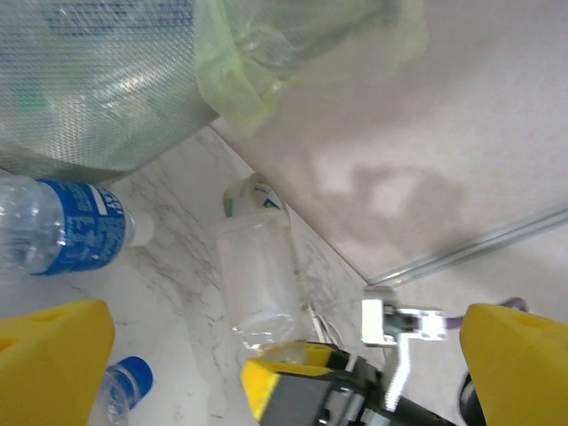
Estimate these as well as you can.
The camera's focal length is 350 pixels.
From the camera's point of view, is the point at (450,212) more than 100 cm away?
no

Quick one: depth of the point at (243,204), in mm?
476 mm

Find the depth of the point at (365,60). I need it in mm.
229 mm

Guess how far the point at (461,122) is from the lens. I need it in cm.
58.8 cm

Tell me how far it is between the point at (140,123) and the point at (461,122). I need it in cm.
54.3 cm

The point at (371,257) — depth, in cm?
87.7 cm

